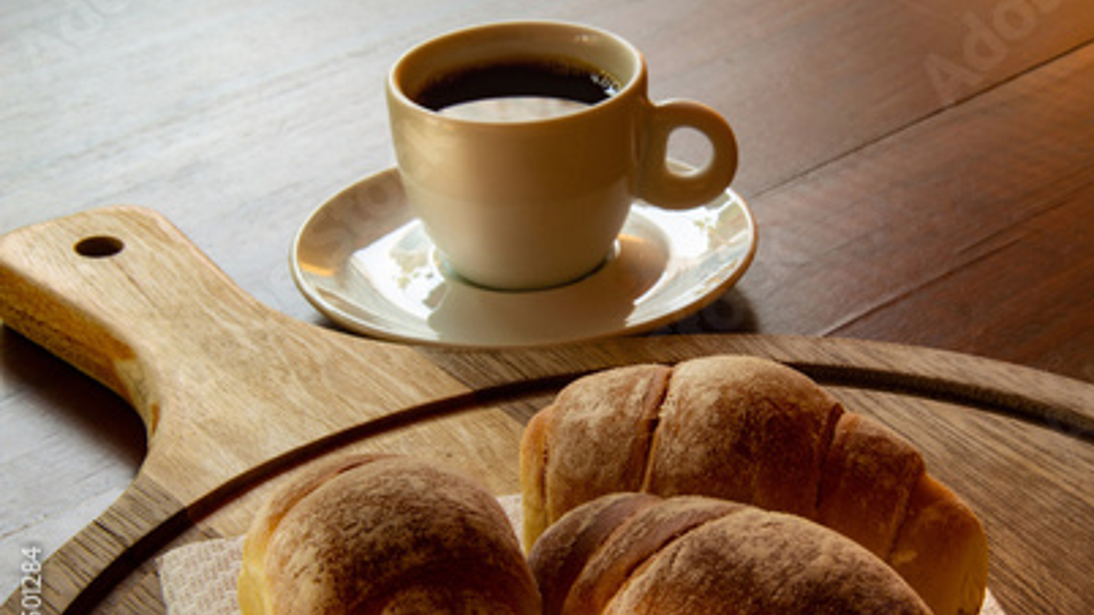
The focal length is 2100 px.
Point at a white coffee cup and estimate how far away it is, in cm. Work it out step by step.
Location: (540, 148)
Edge pixels: (393, 137), (736, 161)
Size in the image = sqrt((736 - 393)**2 + (161 - 137)**2) = 344 px
Physical size ~ 9.9 cm
Distance from the camera = focal length * physical size / size in the image = 2100 * 9.9 / 344 = 60.4 cm
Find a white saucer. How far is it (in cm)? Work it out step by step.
Location: (455, 311)
Edge pixels: (297, 273), (749, 262)
Size in the image = sqrt((749 - 297)**2 + (273 - 262)**2) = 452 px
Physical size ~ 13.3 cm
Distance from the camera = focal length * physical size / size in the image = 2100 * 13.3 / 452 = 61.8 cm
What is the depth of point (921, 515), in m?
0.46
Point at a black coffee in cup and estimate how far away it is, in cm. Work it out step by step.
Location: (518, 91)
Edge pixels: (415, 96), (619, 85)
Size in the image = sqrt((619 - 415)**2 + (96 - 85)**2) = 204 px
Physical size ~ 6.0 cm
Distance from the camera = focal length * physical size / size in the image = 2100 * 6.0 / 204 = 61.8 cm
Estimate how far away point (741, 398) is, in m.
0.47
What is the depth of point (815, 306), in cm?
61.7
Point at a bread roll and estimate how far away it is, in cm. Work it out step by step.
Location: (755, 466)
Edge pixels: (548, 406), (983, 537)
Size in the image = sqrt((983 - 548)**2 + (537 - 406)**2) = 454 px
Physical size ~ 10.1 cm
Distance from the camera = focal length * physical size / size in the image = 2100 * 10.1 / 454 = 46.7 cm
